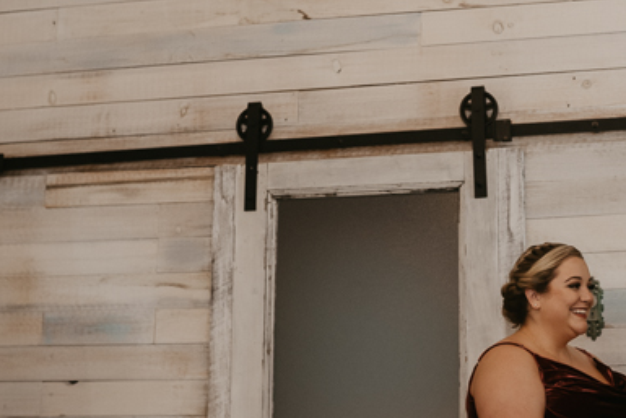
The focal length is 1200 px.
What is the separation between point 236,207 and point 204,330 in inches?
14.9

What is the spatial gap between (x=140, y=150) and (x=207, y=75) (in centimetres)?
31

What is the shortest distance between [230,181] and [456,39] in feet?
2.63

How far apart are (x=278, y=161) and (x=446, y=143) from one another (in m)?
0.52

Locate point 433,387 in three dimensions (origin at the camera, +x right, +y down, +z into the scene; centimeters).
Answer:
(34, 50, 337)

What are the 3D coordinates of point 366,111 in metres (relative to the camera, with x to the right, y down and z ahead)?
(0.16, -0.29, 3.59)

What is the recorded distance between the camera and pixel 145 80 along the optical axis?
3859 millimetres

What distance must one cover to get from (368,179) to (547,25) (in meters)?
0.69

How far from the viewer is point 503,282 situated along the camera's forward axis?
131 inches

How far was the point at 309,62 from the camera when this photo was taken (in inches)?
145

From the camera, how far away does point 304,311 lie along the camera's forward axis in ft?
11.6

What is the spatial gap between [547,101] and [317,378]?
104cm

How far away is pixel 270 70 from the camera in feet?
12.2

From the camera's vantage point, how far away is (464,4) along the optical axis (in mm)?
3552

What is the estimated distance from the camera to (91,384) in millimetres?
3716

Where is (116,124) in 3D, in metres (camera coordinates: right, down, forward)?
(-0.62, -0.27, 3.86)

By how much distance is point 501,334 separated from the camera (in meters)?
3.29

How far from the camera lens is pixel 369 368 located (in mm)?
3448
